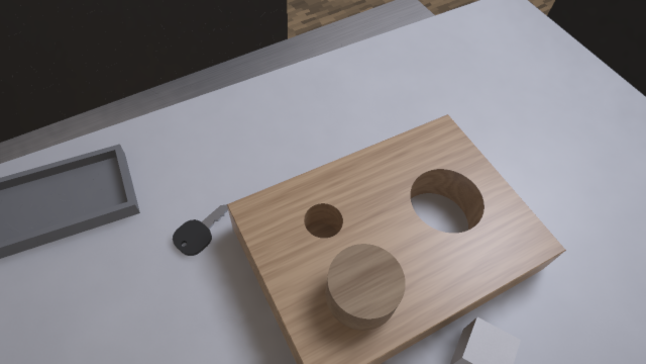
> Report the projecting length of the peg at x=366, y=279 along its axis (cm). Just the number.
2
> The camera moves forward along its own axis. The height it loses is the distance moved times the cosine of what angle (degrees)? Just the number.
33
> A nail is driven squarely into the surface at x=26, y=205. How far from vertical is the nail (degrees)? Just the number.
0
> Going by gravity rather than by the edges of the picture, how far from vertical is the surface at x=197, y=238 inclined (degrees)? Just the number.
90
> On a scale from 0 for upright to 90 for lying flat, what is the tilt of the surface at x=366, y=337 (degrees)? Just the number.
90
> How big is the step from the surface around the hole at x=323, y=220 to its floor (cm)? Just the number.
3
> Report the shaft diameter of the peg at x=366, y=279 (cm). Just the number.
4
